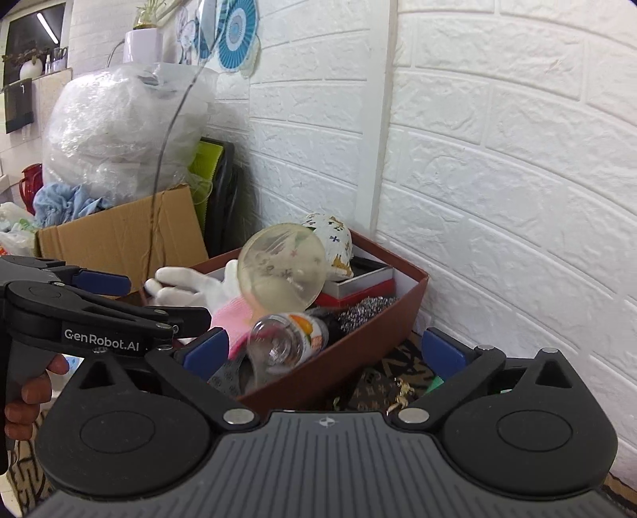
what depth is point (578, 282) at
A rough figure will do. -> Its depth is about 0.22 meters.
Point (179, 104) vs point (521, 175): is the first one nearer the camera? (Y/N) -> N
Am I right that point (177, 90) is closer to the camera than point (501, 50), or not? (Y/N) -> N
